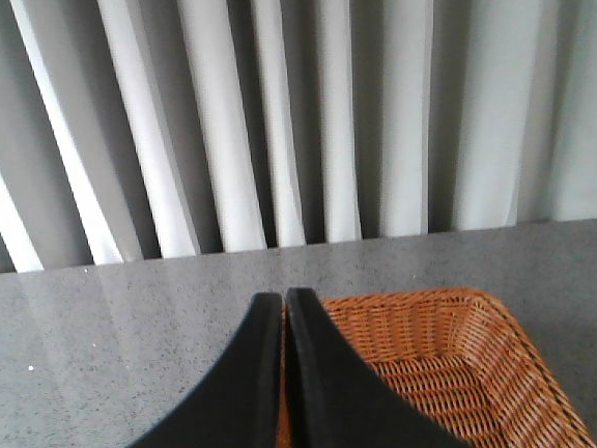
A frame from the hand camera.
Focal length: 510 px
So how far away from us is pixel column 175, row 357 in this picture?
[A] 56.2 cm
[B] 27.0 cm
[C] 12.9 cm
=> A
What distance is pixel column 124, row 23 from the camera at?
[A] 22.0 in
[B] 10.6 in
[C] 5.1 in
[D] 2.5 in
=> A
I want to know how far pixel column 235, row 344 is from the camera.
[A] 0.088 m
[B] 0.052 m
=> A
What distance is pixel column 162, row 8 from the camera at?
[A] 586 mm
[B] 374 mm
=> A
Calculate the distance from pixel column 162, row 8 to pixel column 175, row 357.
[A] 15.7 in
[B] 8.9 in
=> A
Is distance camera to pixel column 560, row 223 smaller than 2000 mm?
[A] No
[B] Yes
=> B
